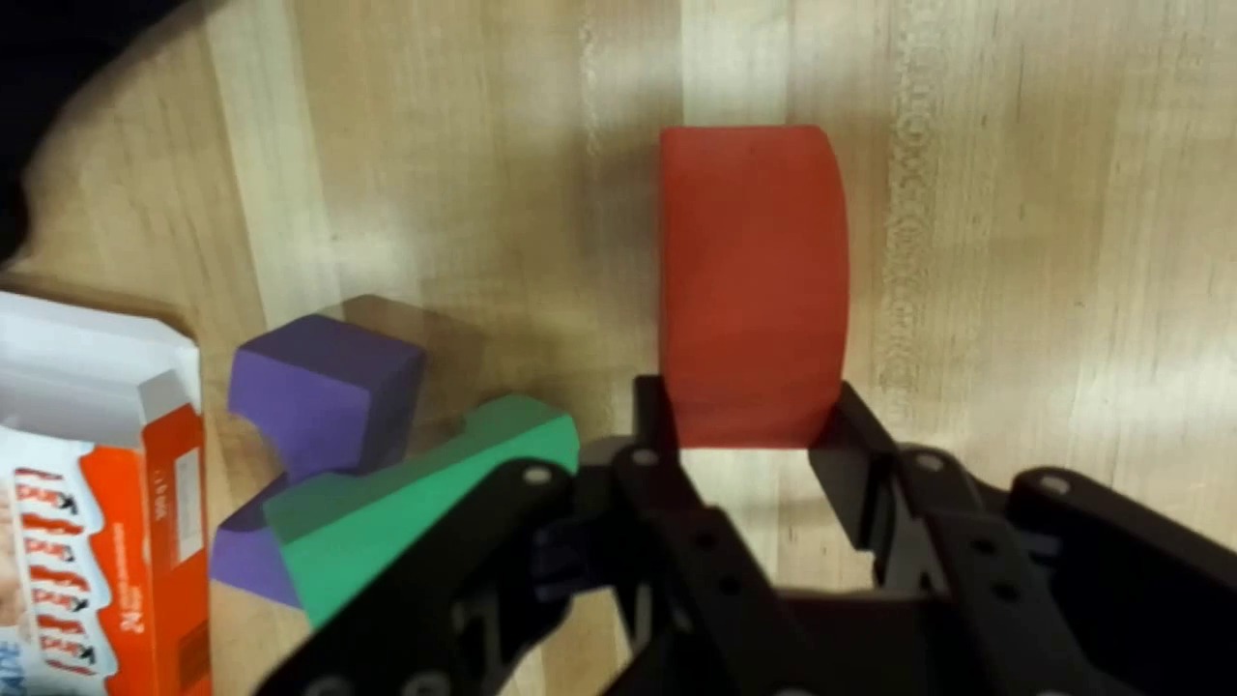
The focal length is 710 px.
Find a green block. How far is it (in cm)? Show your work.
Pixel: (345, 520)
Opposite edges: (286, 566), (573, 426)
Apparent size = √((573 - 286)² + (566 - 426)²) = 319 px
Physical size ≈ 7.3 cm
Distance = focal length · physical size / apparent size = 710 · 7.3 / 319 = 16.2 cm
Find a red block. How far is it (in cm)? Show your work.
Pixel: (754, 201)
Opposite edges: (753, 446), (755, 127)
Apparent size = √((755 - 753)² + (446 - 127)²) = 319 px
Physical size ≈ 7.2 cm
Distance = focal length · physical size / apparent size = 710 · 7.2 / 319 = 16.0 cm
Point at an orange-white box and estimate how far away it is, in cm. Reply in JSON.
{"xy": [100, 383], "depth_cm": 23.1}
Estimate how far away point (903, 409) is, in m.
0.203
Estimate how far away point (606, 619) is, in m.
0.237
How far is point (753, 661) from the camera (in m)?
0.072
